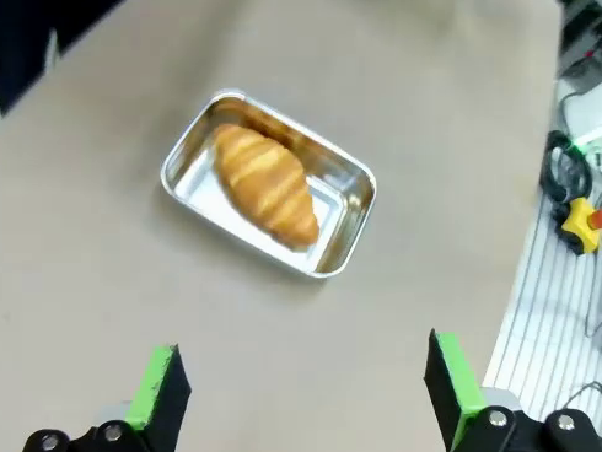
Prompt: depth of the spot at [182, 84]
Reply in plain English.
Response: Around 46.5cm.

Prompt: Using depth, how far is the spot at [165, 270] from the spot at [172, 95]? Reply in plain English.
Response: Looks like 19.4cm.

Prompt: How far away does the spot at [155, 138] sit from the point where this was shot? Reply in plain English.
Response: I'd say 43.5cm.

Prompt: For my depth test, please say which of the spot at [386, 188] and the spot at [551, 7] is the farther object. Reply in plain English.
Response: the spot at [551, 7]

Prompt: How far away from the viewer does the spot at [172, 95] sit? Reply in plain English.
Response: That's 45.7cm.

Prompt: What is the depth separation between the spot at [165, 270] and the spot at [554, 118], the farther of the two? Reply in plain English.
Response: 46.6cm, approximately.

